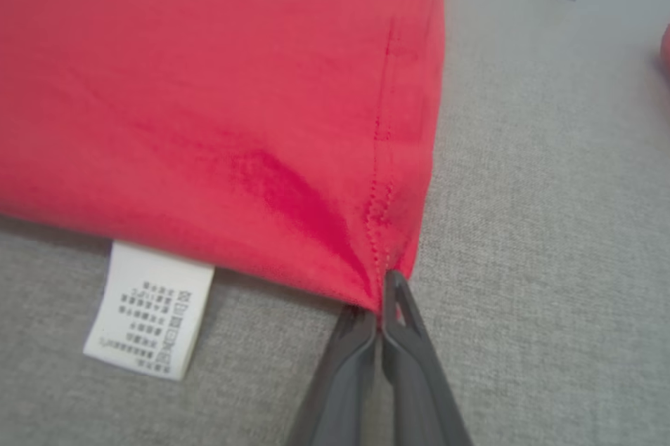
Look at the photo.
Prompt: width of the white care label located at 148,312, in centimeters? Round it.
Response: 3 cm.

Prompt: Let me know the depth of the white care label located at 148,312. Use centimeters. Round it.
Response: 9 cm.

